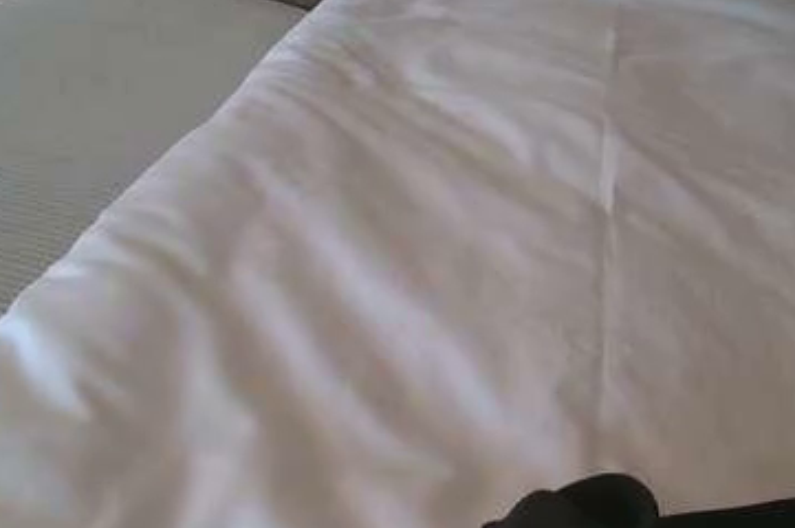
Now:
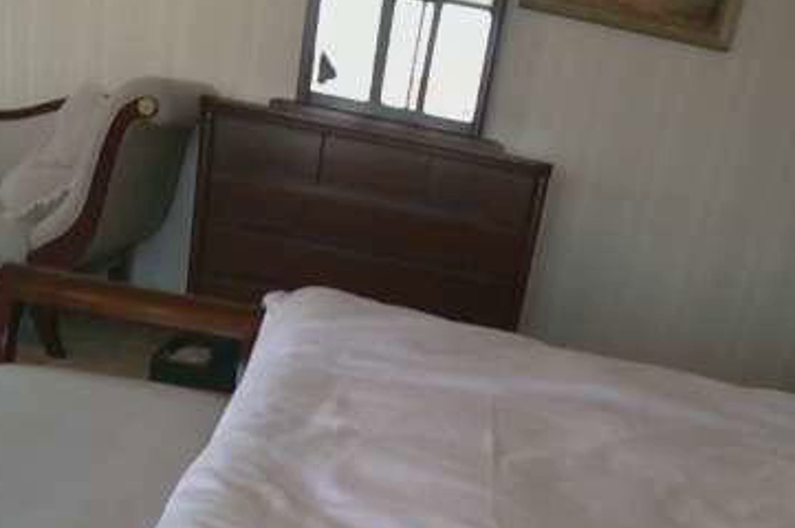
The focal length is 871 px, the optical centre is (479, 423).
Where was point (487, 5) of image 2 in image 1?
out of view
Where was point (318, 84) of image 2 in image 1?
out of view
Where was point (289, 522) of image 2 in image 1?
[372, 99]
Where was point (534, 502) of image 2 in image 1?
[653, 103]
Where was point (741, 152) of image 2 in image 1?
out of view
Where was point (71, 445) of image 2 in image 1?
[159, 46]
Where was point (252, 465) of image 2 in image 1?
[337, 43]
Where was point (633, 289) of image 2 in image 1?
out of view
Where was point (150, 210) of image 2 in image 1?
out of view
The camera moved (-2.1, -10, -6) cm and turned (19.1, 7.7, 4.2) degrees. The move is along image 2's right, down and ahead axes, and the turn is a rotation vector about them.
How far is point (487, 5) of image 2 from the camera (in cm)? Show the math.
Same point in image 1: out of view, so can't triangulate
Depth by eye: about 308.8 cm
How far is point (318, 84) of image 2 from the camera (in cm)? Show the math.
Same point in image 1: out of view, so can't triangulate
Depth by eye: about 314.8 cm
